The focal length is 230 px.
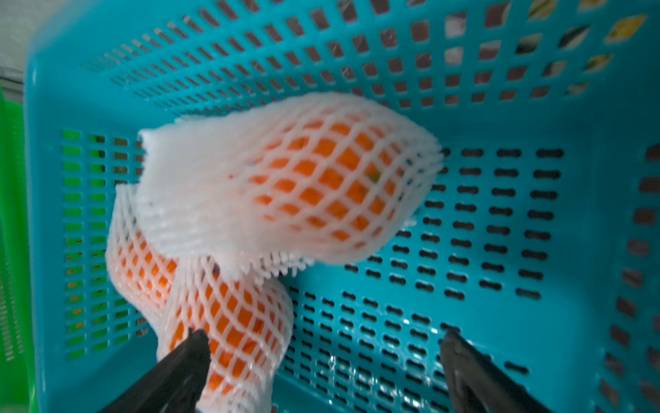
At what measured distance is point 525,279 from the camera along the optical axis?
0.365 ft

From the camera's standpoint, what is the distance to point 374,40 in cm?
8.5

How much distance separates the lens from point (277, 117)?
0.311ft

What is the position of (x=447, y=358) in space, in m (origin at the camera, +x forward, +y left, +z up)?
(0.090, -0.049, -0.055)

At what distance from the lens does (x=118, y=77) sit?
0.150m

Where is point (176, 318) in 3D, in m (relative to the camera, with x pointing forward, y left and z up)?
(0.130, 0.082, -0.058)

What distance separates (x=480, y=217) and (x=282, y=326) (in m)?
0.129

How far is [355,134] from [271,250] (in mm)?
54

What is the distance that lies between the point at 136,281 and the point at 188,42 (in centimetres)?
14.8

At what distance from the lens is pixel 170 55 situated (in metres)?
0.116

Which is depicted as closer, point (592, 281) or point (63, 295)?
point (592, 281)

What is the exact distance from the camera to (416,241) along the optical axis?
0.441 feet

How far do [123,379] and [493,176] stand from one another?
307 mm

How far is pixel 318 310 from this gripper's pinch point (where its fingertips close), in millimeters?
76

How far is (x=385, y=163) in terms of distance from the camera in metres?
0.094

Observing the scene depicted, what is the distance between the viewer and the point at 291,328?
155 millimetres

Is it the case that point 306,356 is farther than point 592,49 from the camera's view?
Yes

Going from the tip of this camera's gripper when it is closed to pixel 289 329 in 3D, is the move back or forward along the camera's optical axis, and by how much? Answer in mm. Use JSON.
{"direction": "forward", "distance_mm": 58}

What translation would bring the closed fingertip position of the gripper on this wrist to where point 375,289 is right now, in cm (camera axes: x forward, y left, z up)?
(5.2, -3.3, 0.2)

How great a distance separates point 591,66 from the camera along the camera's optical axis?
0.260 ft

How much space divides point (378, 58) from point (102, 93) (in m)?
0.199

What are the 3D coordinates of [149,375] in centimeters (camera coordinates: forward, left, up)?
(7.1, 5.3, -4.8)

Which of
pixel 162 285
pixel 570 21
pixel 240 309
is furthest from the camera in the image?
pixel 162 285

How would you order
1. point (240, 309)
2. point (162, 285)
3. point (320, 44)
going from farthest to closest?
1. point (162, 285)
2. point (240, 309)
3. point (320, 44)

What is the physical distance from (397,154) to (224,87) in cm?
10.6

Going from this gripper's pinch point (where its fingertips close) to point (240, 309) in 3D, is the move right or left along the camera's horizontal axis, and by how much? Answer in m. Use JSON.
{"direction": "left", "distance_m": 0.047}

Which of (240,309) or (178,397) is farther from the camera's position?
(240,309)
